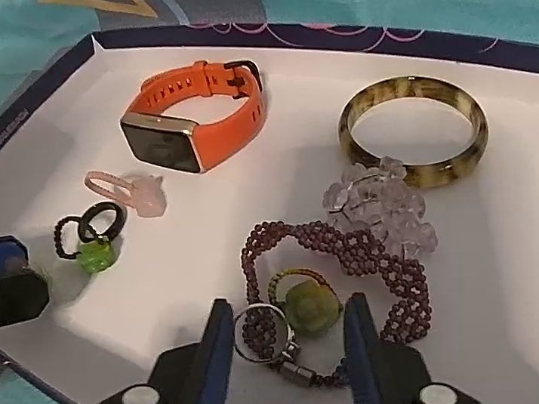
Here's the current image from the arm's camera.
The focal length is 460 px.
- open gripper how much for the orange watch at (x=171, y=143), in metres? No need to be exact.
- Probably around 0.06 metres.
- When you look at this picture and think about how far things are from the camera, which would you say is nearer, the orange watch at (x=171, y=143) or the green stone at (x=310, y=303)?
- Should be the green stone.
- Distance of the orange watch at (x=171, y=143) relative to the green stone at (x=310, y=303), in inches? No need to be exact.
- About 4 inches, straight-line.
